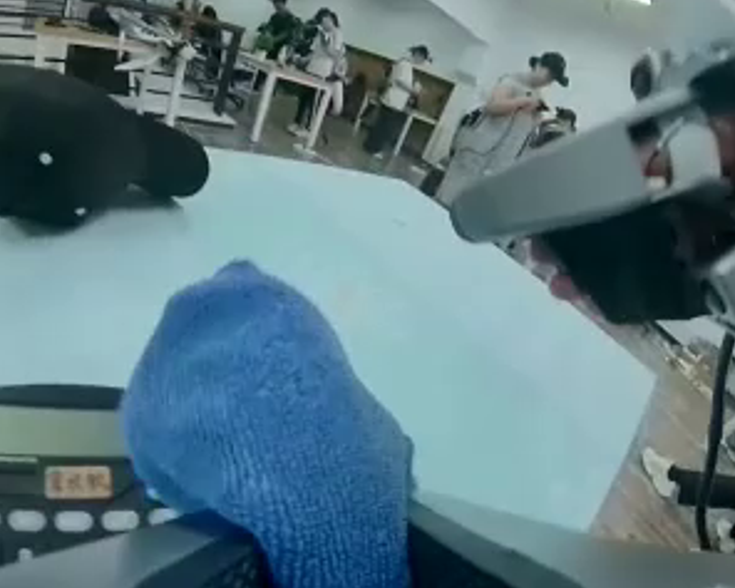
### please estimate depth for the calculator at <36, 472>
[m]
~0.131 m

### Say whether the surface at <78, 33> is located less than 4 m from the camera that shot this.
yep

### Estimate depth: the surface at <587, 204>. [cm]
~12.6 cm

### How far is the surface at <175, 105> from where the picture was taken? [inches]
~91.0 in

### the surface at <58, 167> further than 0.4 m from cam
nope

